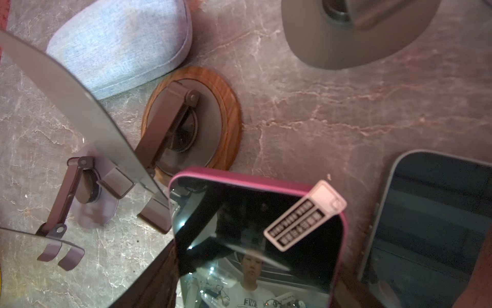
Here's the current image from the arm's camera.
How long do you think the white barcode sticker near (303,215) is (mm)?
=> around 31 mm
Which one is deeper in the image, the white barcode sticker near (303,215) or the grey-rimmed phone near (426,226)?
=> the grey-rimmed phone
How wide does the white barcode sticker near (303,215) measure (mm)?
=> around 11 mm
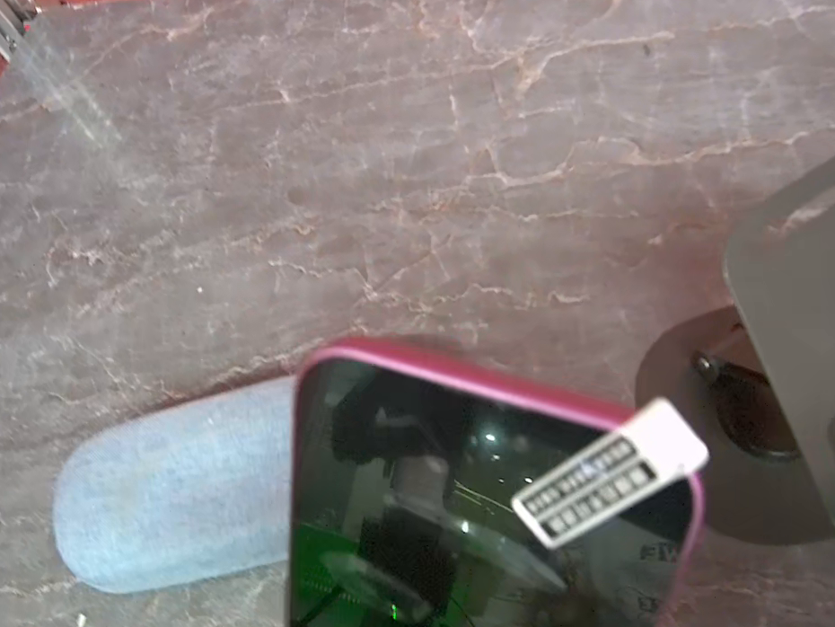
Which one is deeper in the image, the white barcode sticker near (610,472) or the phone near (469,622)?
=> the phone
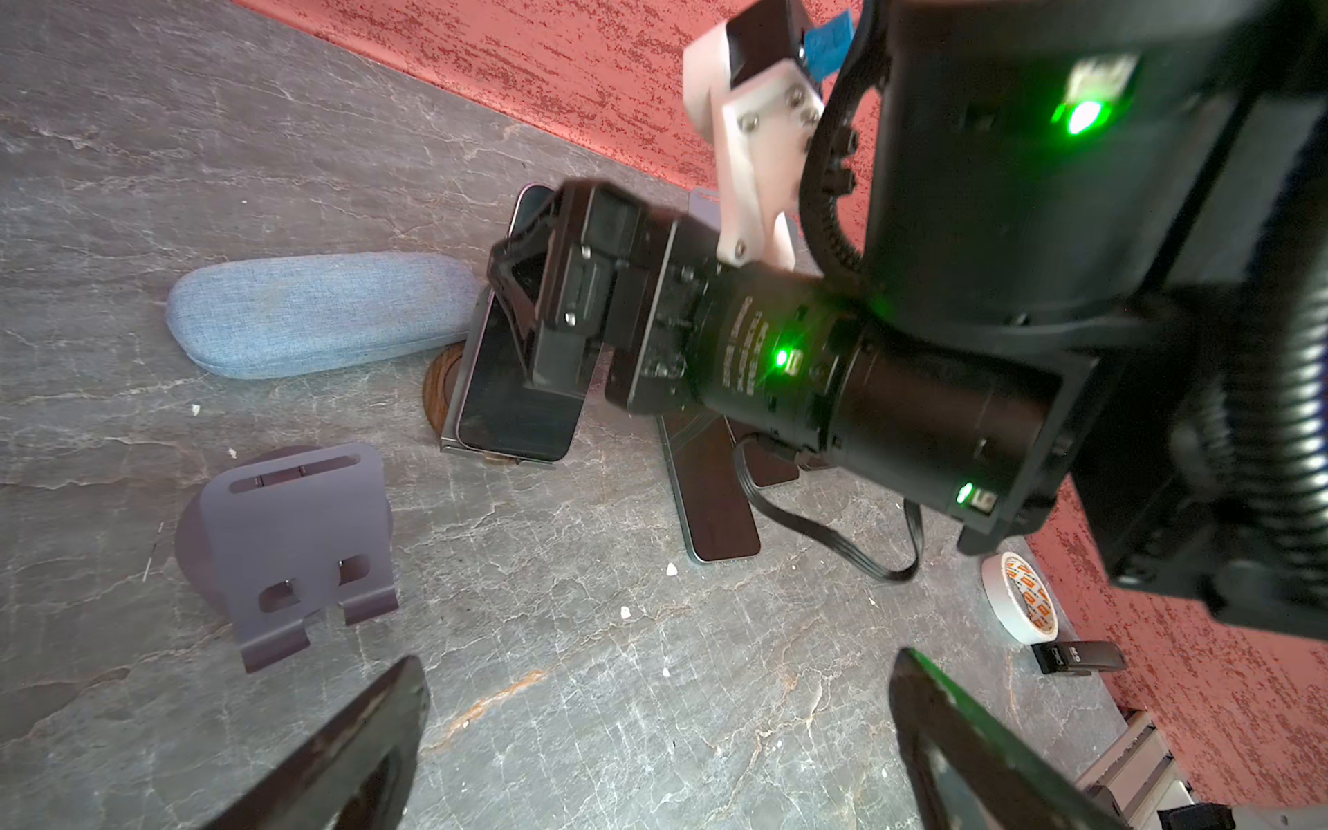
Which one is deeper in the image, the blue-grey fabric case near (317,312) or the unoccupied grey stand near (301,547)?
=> the blue-grey fabric case
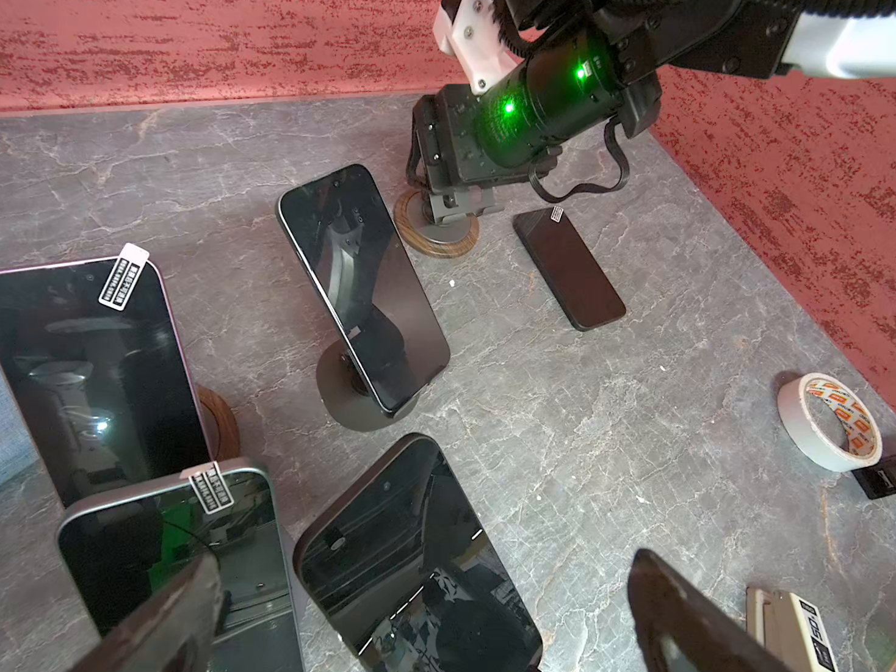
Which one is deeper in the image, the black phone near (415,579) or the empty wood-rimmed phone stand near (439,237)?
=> the empty wood-rimmed phone stand
